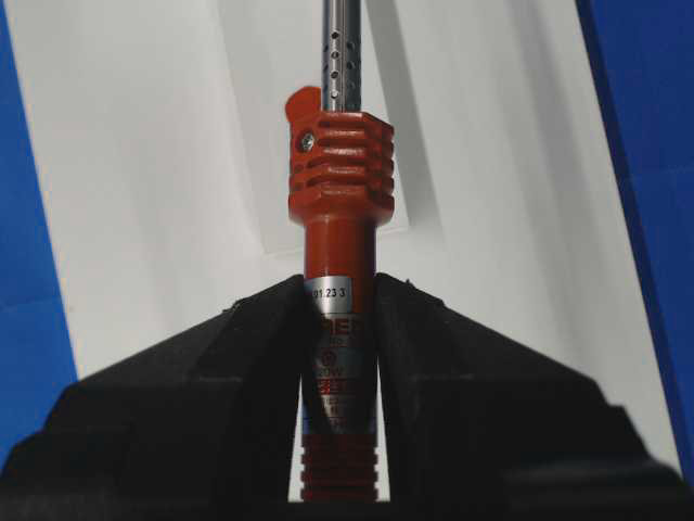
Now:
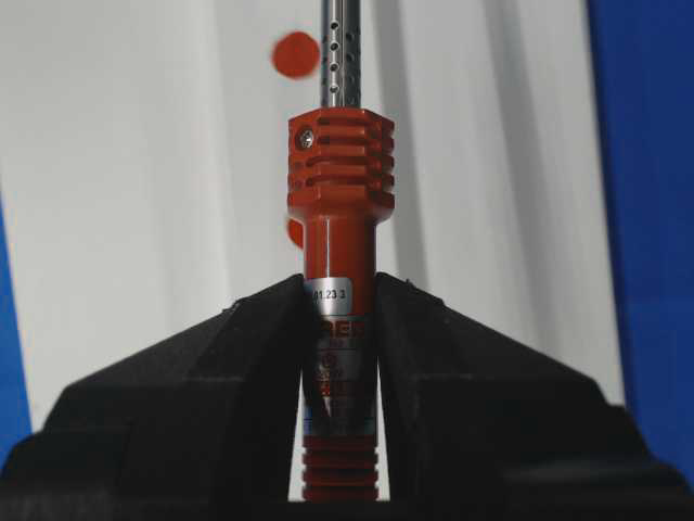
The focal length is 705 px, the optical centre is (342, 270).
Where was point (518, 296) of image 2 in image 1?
[515, 167]
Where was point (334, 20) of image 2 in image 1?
moved
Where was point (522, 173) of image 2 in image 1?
[506, 50]
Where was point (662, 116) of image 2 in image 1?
out of view
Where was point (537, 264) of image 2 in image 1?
[530, 135]
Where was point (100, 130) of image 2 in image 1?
[111, 53]
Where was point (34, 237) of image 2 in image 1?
[59, 155]
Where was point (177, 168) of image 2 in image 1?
[183, 80]
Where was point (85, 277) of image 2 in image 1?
[107, 187]
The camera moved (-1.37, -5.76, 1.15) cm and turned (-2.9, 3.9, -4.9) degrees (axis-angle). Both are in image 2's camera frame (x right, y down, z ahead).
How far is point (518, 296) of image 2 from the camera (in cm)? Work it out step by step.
In image 1: (515, 167)
Lens distortion: small
With the camera's turn undone = (515, 167) rotated by (2.9, -3.9, 4.9) degrees = (476, 145)
Parallax in y = 145 - 296 = -151 px
Pixels from centre = 145 - 270 = -125 px
Depth = (focal length * move down - pixels from centre * move ahead) / parallax = (705 * (-5.76) - (-125) * 1.15) / (-151) = (-4060.8 - (-143.75)) / (-151) = -3917.05 / (-151) = 25.9 cm
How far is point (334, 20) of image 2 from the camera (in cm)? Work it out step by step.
In image 1: it moved, so can't triangulate
Depth ~ 15.8 cm
